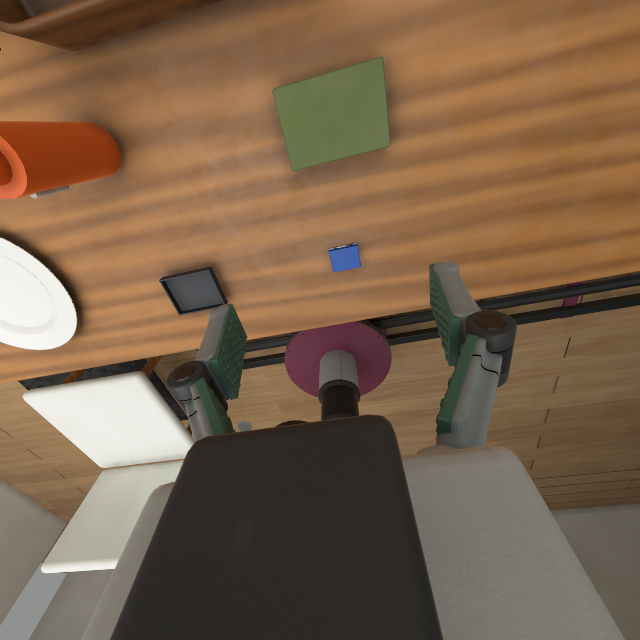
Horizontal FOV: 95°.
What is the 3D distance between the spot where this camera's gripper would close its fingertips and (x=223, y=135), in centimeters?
39.3

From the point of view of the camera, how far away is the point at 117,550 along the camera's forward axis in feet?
3.629

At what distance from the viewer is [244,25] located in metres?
0.357

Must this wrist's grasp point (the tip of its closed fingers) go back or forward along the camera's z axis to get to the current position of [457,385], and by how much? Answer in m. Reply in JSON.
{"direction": "back", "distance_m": 0.073}

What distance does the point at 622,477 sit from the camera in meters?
2.228

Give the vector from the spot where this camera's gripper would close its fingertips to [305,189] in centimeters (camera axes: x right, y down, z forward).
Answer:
(-2.8, -19.6, 29.9)

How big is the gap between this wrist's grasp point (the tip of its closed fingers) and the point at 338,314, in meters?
0.426

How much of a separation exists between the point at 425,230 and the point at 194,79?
0.391 metres

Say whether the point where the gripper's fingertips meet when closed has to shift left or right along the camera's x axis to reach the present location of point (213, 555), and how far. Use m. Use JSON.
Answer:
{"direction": "left", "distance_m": 0.017}

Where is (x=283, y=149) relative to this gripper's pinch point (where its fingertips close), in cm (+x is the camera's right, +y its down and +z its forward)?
(-5.9, -24.1, 27.0)

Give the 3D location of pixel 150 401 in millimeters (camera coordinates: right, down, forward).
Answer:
(-672, 323, 1169)

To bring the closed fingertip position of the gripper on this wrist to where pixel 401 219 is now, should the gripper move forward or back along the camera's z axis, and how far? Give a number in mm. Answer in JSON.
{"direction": "forward", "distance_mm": 321}

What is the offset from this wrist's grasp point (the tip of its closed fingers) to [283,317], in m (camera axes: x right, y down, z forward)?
(-0.079, 0.001, 0.431)

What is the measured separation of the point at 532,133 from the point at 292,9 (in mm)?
351

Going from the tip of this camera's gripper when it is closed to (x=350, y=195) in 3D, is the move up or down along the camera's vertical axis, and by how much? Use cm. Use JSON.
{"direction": "up", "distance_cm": 18.8}

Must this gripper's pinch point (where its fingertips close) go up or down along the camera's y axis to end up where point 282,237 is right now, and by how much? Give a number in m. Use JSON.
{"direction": "up", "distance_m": 0.134}

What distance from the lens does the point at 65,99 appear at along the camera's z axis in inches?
15.76

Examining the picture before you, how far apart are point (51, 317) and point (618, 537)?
12.264 ft

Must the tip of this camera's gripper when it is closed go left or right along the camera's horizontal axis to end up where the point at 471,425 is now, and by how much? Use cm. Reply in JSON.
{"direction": "right", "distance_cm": 3.5}

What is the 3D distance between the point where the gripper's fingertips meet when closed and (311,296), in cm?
40.6
